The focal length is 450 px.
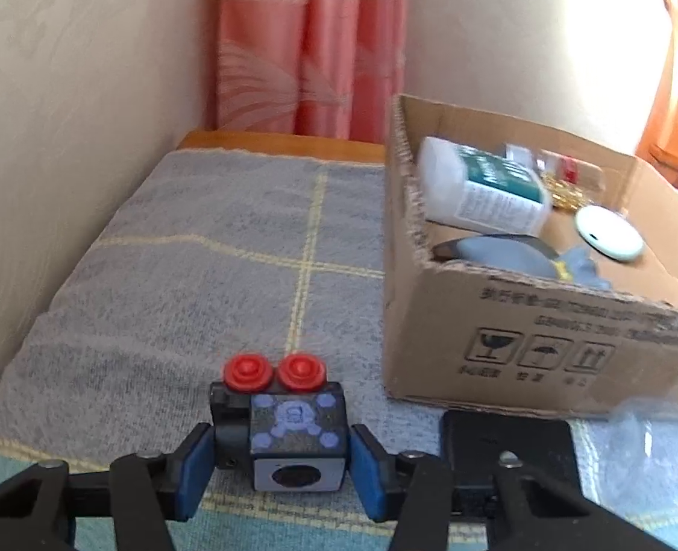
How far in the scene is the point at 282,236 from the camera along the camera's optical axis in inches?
11.04

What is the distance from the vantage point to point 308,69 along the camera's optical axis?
1.562ft

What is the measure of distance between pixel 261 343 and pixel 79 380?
0.292 ft

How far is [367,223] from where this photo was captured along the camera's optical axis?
30.8 centimetres

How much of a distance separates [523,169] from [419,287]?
0.191 metres

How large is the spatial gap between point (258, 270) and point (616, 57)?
1141mm

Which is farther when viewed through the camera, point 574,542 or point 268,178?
point 268,178

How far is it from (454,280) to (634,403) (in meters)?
0.132

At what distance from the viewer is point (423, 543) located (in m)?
0.063

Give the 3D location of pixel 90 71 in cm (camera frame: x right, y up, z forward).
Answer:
(-15.9, 14.3, 24.5)

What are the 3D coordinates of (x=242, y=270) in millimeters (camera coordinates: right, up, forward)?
(-54, 3, 249)

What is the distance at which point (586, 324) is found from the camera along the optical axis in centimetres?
15.8

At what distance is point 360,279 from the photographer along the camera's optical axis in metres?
0.262

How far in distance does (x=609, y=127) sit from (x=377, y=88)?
756 millimetres

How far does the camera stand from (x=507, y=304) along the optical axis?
0.155 m

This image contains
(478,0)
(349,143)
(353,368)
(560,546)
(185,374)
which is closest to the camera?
(560,546)

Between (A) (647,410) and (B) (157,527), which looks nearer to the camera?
(B) (157,527)

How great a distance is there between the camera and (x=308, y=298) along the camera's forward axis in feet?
0.796

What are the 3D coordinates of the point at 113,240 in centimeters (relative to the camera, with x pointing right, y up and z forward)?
(-14.2, 2.5, 26.0)

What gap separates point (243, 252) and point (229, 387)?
135mm

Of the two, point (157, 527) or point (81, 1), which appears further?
point (81, 1)

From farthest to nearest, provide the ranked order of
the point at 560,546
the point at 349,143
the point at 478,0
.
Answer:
the point at 478,0 > the point at 349,143 > the point at 560,546

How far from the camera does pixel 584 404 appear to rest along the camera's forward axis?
18.9 centimetres
